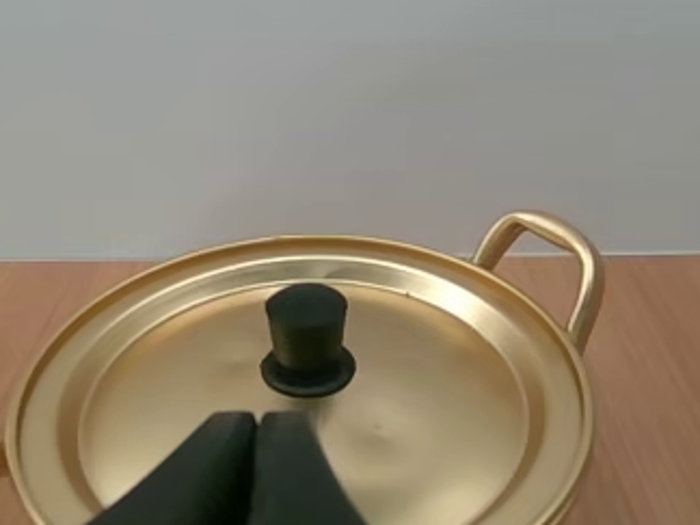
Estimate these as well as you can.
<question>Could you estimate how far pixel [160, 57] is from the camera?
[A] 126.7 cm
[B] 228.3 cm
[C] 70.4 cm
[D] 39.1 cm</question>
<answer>D</answer>
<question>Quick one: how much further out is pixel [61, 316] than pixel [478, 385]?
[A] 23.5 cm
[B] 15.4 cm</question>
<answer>B</answer>
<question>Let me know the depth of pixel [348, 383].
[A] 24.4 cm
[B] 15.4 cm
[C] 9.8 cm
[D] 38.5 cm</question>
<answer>A</answer>
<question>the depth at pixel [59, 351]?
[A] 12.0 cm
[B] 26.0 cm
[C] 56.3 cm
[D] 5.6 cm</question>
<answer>B</answer>
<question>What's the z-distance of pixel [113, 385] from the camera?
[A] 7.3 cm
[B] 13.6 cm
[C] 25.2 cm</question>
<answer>C</answer>
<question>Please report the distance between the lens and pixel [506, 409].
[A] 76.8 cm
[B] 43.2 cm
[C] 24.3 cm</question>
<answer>C</answer>
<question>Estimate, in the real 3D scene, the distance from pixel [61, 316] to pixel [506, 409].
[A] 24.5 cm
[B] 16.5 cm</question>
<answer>A</answer>
